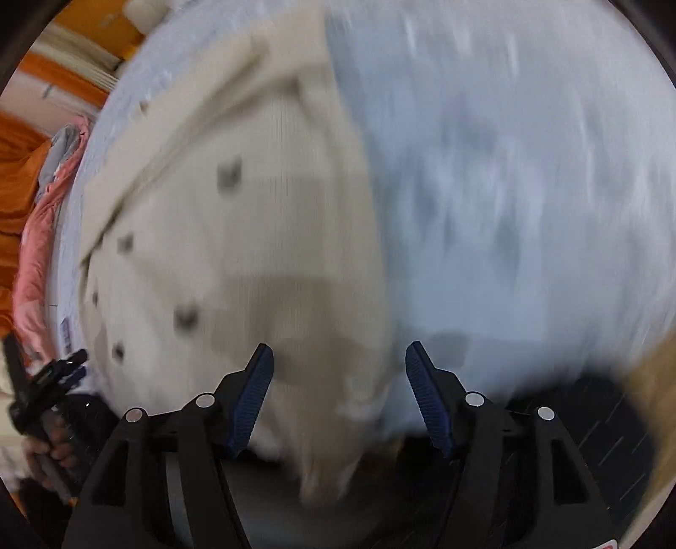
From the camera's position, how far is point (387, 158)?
0.15 metres

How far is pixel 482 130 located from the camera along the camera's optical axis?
0.14 meters

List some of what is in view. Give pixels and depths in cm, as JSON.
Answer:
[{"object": "cream garment", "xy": [254, 219], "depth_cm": 17.4}]

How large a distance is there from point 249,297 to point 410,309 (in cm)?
10.4

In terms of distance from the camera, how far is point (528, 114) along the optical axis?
126 millimetres

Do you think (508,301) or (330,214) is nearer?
(508,301)

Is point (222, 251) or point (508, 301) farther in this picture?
point (222, 251)

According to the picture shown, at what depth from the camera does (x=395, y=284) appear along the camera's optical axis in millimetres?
145

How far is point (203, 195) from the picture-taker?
19.5cm

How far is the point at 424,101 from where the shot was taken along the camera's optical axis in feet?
0.49

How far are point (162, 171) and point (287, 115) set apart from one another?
166 millimetres

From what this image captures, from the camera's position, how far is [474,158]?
0.14 meters

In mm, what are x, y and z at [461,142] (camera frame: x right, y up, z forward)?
(81, 94, 141)

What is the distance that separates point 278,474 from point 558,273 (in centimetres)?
23.9

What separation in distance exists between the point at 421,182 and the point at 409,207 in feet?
0.06

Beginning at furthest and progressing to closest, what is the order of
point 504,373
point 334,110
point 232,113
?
point 232,113 > point 334,110 > point 504,373

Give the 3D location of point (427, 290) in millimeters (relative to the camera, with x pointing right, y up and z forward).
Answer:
(49, -4, 140)

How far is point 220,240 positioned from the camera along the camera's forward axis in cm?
18.2
